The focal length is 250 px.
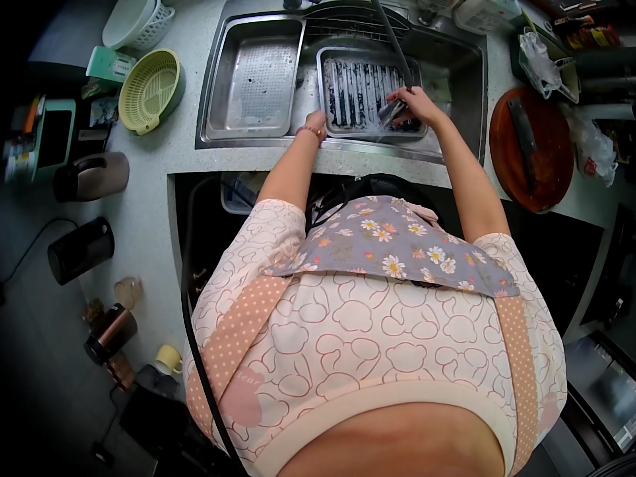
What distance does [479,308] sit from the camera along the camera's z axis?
17.5cm

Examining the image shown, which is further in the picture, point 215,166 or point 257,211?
point 215,166

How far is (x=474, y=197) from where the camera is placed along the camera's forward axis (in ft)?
1.07

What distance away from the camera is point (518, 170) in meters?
0.49

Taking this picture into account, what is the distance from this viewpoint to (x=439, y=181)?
55.8 cm

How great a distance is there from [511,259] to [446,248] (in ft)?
0.44

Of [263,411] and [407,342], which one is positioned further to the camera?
[407,342]

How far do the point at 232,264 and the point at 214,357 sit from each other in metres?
0.10

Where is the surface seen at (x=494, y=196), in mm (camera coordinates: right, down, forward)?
(280, -71, 315)

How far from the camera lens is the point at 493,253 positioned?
0.27 m

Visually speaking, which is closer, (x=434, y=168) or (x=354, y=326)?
(x=354, y=326)

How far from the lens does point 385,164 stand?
0.56m

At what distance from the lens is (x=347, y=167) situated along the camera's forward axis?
565 millimetres

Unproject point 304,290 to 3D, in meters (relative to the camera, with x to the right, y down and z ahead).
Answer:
(-0.011, 0.041, 0.191)

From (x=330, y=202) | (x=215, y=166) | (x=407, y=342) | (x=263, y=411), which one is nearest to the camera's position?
(x=263, y=411)

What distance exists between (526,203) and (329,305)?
72.4cm

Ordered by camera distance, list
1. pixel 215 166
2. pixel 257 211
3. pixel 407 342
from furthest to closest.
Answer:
pixel 215 166 > pixel 257 211 > pixel 407 342

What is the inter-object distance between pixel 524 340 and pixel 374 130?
26.36 inches

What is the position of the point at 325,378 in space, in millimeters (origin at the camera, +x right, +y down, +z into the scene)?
(3, 97, 150)

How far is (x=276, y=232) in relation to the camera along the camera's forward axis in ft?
0.94

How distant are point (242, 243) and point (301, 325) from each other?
137mm

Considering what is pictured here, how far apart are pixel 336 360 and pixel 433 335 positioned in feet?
0.26

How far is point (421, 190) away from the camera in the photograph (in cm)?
51.0
